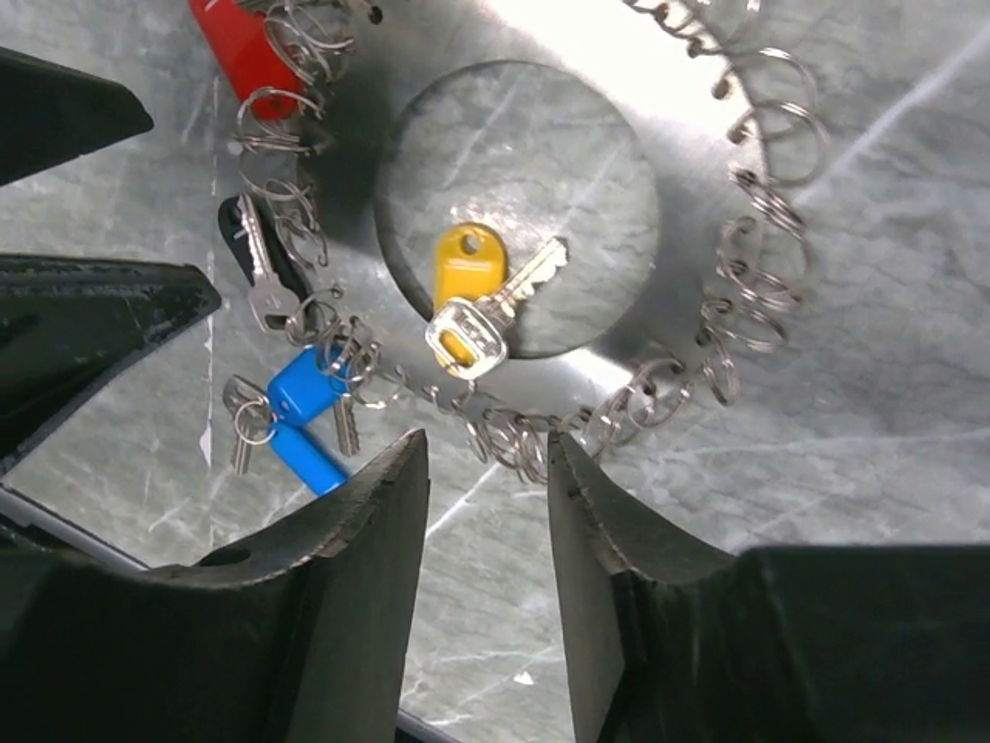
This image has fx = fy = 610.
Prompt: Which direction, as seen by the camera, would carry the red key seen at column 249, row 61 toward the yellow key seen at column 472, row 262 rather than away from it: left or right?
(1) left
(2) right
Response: 2

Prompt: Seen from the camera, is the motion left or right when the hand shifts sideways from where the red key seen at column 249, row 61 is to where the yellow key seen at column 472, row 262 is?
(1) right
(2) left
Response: 1

